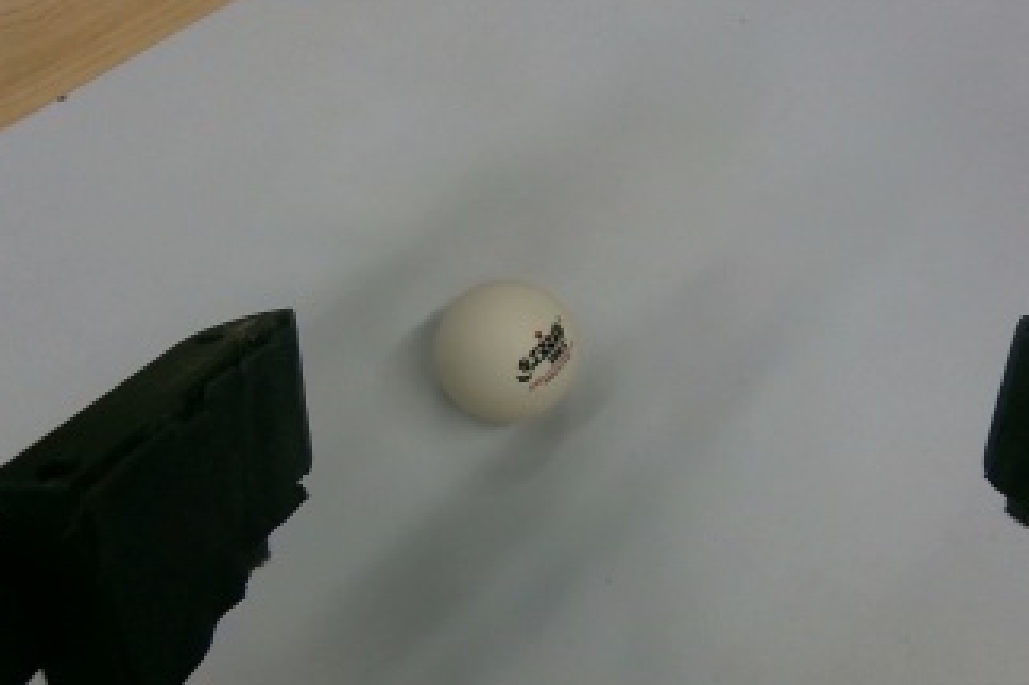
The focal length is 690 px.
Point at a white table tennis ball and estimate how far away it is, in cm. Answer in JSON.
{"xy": [504, 358], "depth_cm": 17.8}
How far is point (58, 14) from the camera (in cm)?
25.8
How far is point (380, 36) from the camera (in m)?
0.256
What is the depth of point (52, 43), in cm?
25.1
